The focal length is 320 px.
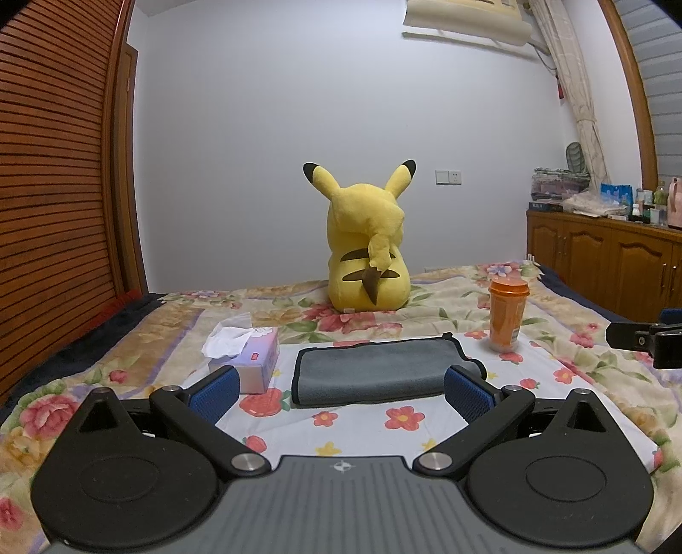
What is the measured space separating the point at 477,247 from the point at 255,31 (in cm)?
204.5

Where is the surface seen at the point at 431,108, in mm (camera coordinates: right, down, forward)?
(541, -1158, 1677)

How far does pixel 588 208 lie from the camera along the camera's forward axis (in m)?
1.290

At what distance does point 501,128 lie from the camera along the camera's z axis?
1.714 metres

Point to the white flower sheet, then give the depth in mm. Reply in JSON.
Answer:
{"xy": [362, 430], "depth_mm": 392}

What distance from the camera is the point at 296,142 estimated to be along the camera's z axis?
1691mm

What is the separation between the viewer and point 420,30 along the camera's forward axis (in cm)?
150.6

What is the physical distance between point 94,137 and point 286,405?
0.959 meters

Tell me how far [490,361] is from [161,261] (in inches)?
77.68

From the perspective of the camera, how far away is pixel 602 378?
430mm

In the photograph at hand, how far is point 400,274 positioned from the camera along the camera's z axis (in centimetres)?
88.9

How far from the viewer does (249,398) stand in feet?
1.546

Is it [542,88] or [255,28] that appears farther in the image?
[542,88]

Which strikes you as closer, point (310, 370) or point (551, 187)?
point (310, 370)

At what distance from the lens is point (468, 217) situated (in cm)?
188.3

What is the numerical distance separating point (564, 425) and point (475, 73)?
91.10 inches

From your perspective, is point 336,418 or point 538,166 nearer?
point 336,418

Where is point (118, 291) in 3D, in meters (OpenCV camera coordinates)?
(-0.724, -0.011, 0.829)
